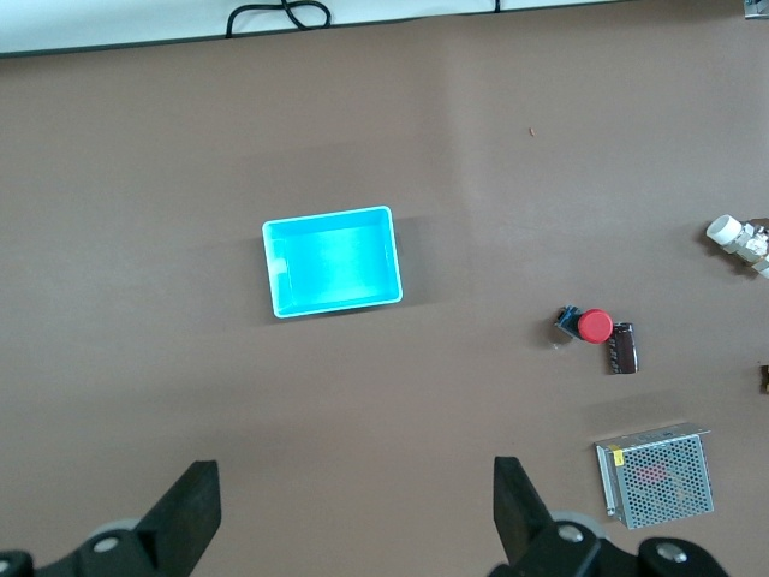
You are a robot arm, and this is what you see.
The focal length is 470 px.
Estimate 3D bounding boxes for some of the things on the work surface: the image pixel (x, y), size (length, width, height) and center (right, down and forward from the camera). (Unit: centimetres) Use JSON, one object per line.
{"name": "blue plastic tray", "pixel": [328, 262], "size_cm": [14.9, 11.3, 5.1], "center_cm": [-6.0, -3.0, 56.1]}

